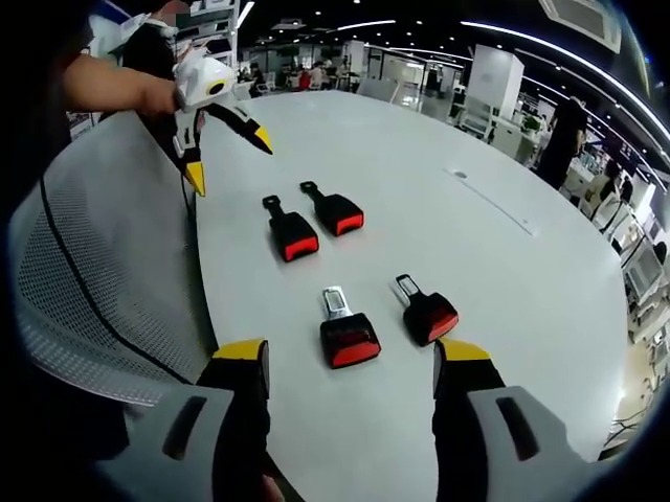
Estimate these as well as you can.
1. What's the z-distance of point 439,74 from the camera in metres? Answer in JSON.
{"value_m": 3.187}
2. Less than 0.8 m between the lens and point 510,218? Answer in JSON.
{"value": true}
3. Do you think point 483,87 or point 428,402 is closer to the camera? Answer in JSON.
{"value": "point 428,402"}
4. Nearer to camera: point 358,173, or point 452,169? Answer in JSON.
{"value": "point 358,173"}
